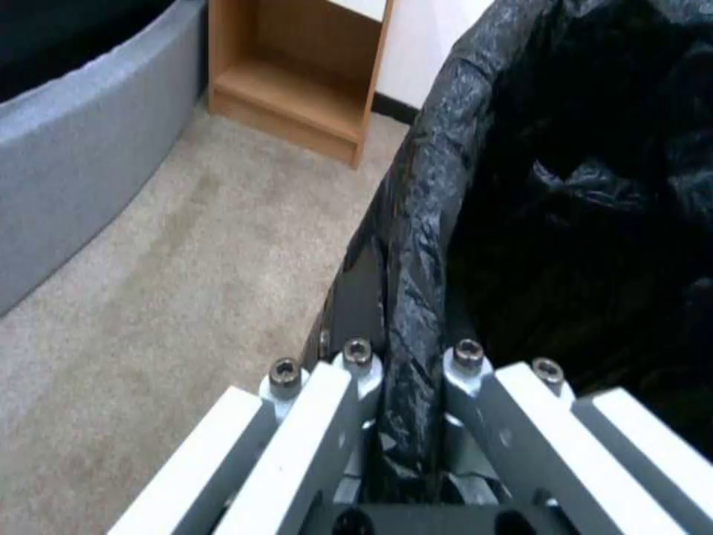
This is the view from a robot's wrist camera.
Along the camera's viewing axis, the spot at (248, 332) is 565 mm out.
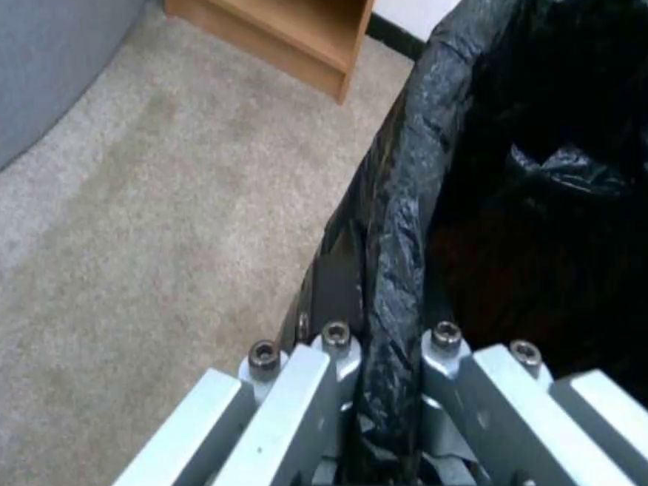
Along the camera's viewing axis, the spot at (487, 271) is 222 mm out.
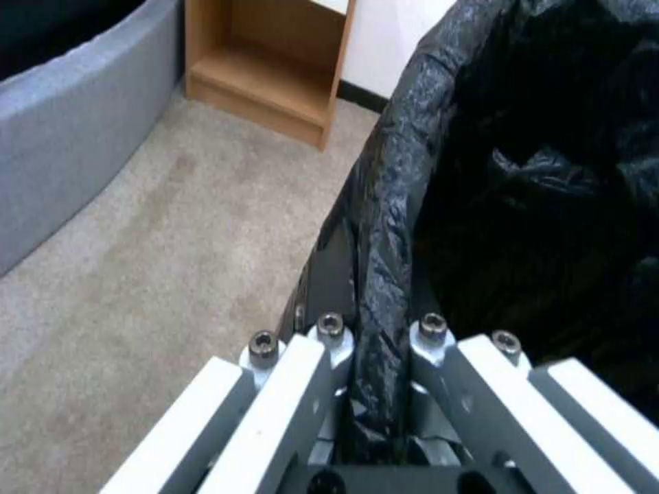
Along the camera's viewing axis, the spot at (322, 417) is 86 mm out.
